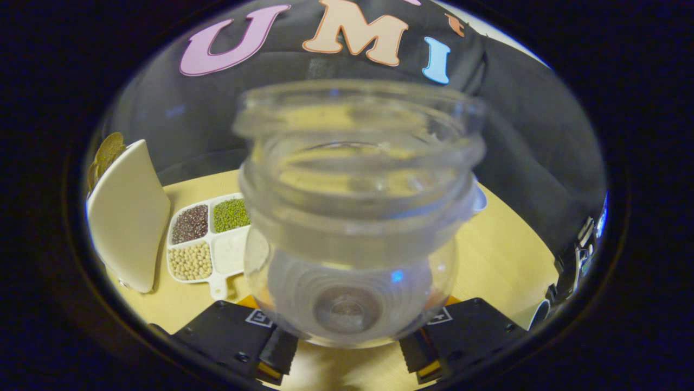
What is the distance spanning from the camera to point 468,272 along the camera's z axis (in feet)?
0.627

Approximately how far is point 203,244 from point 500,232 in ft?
1.647

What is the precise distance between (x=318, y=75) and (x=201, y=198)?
44.1cm

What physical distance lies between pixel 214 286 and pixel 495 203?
1.984 ft

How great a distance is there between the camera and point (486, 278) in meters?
0.180

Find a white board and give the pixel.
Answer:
(127, 217)

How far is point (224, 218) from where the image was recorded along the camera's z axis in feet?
0.581

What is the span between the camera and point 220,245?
0.490ft

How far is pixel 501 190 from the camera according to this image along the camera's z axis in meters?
0.710

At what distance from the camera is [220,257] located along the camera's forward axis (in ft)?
0.456

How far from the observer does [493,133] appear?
0.646 m

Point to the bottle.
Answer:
[352,217]

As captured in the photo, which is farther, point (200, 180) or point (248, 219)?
point (200, 180)

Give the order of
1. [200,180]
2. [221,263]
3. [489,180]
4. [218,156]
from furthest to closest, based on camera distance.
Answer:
[489,180] → [218,156] → [200,180] → [221,263]

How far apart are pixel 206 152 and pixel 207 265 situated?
15.87 inches

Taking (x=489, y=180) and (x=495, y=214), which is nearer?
(x=495, y=214)

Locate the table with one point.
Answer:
(504, 255)

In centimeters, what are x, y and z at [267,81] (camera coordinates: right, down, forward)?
(-21.1, -35.1, 31.0)

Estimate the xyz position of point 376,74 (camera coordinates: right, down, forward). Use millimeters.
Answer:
(80, -463, 413)

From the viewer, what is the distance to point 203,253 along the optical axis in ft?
0.437
